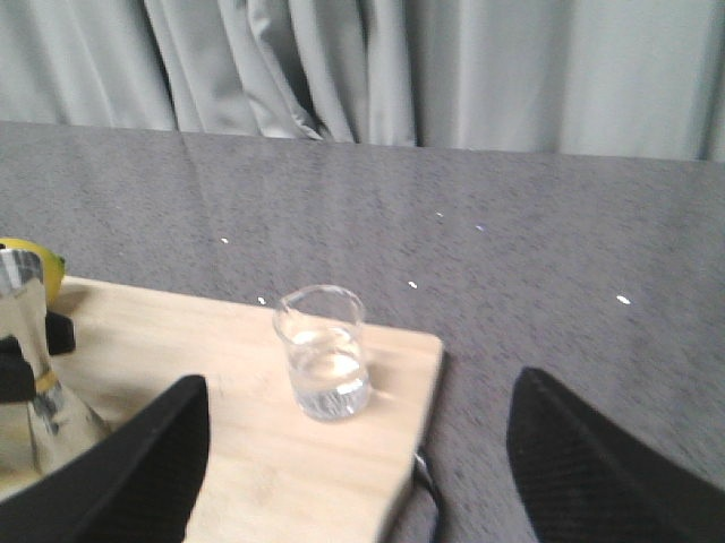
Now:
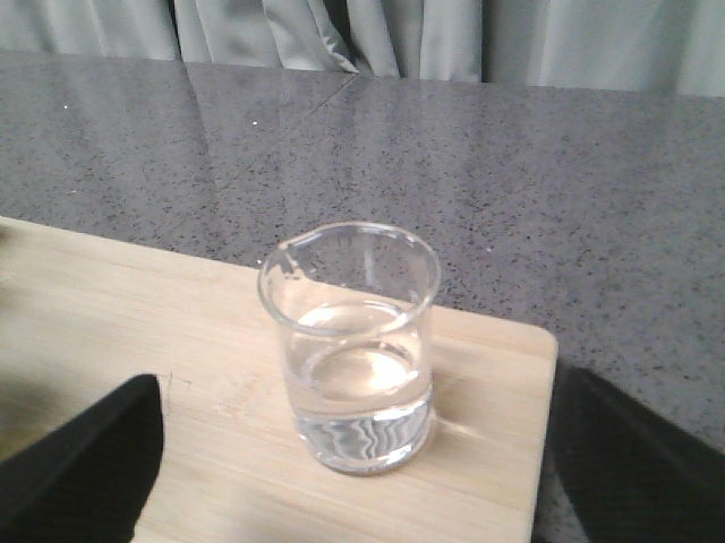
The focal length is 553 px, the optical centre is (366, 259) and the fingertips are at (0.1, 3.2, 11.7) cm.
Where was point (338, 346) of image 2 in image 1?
[315, 353]
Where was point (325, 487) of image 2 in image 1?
[313, 429]
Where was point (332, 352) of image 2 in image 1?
[312, 356]
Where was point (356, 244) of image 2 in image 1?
[322, 298]
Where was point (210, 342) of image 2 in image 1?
[239, 356]
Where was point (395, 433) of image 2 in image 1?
[348, 399]
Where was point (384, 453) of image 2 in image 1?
[343, 410]
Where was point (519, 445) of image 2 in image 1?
[414, 401]
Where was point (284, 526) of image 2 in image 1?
[293, 449]
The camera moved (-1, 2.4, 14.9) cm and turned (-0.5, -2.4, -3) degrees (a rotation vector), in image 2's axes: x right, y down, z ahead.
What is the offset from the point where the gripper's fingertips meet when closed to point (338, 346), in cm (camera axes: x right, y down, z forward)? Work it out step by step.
Same point in image 1: (315, 353)
Lens distortion: small
With the camera's turn undone = (315, 353) rotated by (0.5, 2.4, 3) degrees = (334, 346)
Disparity in x = 334 - 338 = -4 px, too small to triangulate
Estimated depth: about 14.7 cm
Right of the camera = (x - centre x) * depth / focal length = (338 - 366) * 14.7 / 553 = -0.7 cm
Down from the camera = (y - centre y) * depth / focal length = (346 - 259) * 14.7 / 553 = 2.3 cm
From the fingertips = (right, down, depth) - fingertips = (-0.7, 2.3, 14.7) - (0.1, 3.2, 11.7) = (-0.8, -0.9, 3.0) cm
Is that point where the fingertips would close? no
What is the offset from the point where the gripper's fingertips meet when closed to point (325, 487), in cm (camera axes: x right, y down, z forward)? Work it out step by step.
Same point in image 1: (313, 429)
Lens distortion: small
With the camera's turn undone = (313, 429) rotated by (0.5, 2.4, 3) degrees = (328, 421)
Disparity in y = 421 - 487 = -66 px
Pixels from centre = 421 - 259 = 162 px
Depth = (focal length * move down - pixels from centre * move ahead) / disparity = (553 * 2.4 - 162 * 14.9) / (-66) = (1327.2 - 2413.8) / (-66) = -1086.6 / (-66) = 16.5 cm
Right of the camera = (x - centre x) * depth / focal length = (325 - 366) * 16.5 / 553 = -1.2 cm
Down from the camera = (y - centre y) * depth / focal length = (487 - 259) * 16.5 / 553 = 6.8 cm
From the fingertips = (right, down, depth) - fingertips = (-1.2, 6.8, 16.5) - (0.1, 3.2, 11.7) = (-1.3, 3.6, 4.8) cm
Is that point where the fingertips would close? no
